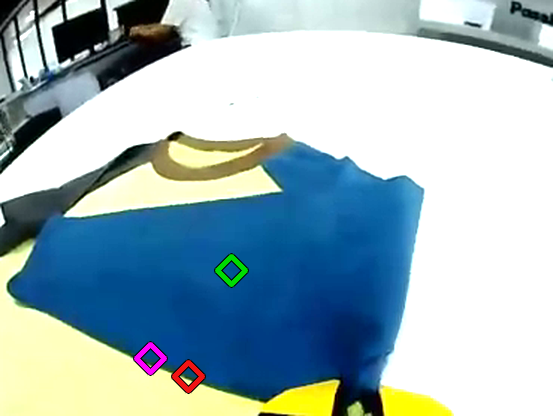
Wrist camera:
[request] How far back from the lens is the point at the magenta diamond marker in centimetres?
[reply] 13.3 centimeters
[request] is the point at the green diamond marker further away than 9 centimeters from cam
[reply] yes
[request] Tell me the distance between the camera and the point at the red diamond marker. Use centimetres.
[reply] 12.5 centimeters
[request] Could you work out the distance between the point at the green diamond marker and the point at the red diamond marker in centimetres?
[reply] 5.8 centimeters
